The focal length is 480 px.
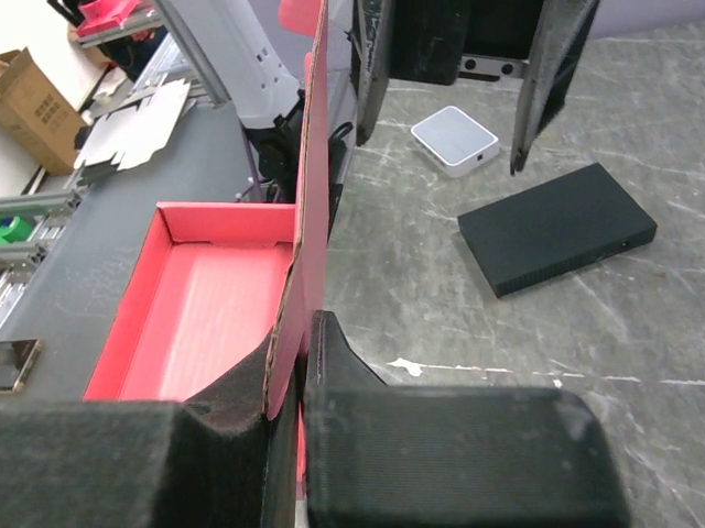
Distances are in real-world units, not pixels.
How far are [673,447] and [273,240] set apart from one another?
13.62 inches

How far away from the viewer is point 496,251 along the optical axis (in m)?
0.491

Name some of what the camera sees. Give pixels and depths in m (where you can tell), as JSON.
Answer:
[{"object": "lid", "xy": [308, 198]}, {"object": "tray", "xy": [197, 309], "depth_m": 0.215}]

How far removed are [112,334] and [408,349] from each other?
1.103 feet

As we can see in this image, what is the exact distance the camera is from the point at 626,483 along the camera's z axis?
0.366 metres

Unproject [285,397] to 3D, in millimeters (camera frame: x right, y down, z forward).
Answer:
(-12, 24, 84)

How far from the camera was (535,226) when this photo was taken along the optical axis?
493 millimetres

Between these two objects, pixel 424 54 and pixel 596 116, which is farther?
pixel 596 116

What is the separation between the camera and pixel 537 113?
0.203 m

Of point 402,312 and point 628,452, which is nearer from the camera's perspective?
point 628,452

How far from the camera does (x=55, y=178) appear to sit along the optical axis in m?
2.614

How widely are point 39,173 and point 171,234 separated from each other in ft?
9.721

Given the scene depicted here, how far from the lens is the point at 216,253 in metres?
0.238

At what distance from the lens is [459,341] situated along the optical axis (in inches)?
18.56

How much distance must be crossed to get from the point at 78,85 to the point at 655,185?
3.327 m

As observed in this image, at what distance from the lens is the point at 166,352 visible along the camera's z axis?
0.653ft

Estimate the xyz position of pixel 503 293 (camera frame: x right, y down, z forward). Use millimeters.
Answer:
(150, 29, 482)

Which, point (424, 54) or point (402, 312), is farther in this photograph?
point (402, 312)
